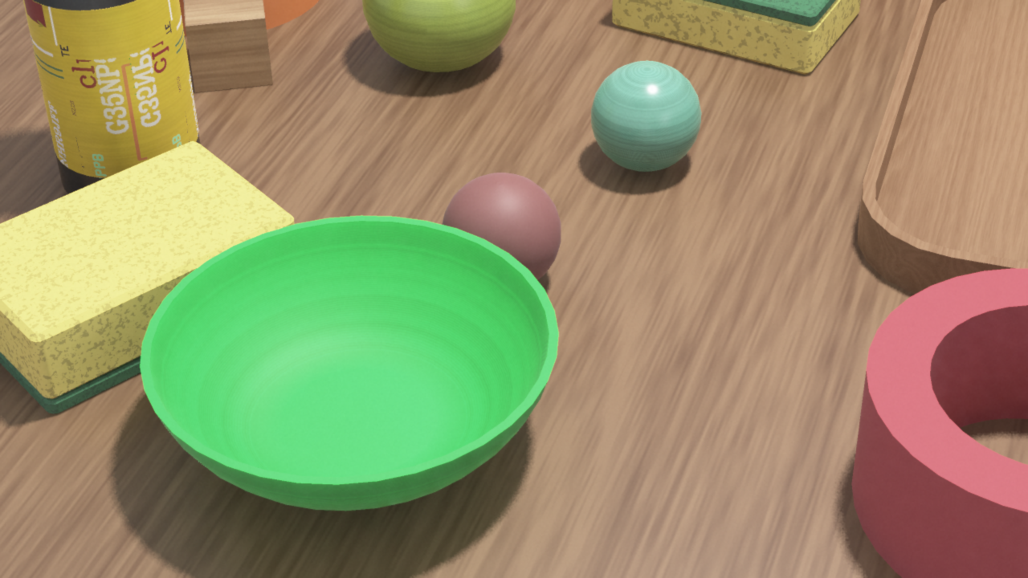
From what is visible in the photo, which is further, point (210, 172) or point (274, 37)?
point (274, 37)

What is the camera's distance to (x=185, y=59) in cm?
70.5

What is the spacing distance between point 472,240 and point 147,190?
0.407 feet

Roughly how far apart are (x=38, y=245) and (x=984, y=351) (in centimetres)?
32.0

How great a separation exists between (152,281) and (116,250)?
2.2cm

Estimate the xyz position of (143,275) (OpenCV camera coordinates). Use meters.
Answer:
(-0.125, -0.004, 0.628)

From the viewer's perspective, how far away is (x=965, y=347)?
0.587 m

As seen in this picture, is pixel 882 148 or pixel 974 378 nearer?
pixel 974 378

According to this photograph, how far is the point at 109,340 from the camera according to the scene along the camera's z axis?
2.046ft

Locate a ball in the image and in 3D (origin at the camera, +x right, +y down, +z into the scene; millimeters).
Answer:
[509,218], at (-2, -24, 643)

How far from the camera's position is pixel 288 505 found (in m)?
0.589

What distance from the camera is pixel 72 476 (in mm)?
601

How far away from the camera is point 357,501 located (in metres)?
0.551

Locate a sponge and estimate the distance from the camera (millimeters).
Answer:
[114, 267], 631 millimeters

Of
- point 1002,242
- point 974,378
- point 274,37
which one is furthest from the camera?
point 274,37

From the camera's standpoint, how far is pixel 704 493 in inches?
23.19

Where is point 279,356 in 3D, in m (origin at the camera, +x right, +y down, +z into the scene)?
(-0.080, 0.023, 0.634)

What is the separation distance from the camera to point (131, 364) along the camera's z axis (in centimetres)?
63.6

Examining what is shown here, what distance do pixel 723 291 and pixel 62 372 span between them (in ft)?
0.764
